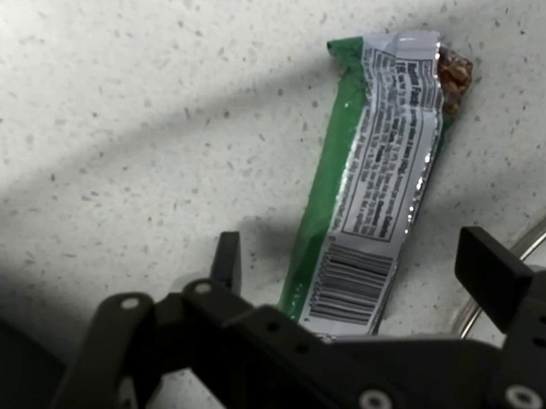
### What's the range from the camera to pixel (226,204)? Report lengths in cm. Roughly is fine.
17

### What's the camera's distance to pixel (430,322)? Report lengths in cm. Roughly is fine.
21

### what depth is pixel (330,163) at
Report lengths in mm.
154

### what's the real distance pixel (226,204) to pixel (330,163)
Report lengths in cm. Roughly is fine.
5

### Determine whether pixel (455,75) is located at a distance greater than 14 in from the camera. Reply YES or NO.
NO

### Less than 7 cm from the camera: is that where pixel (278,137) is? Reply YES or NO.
NO

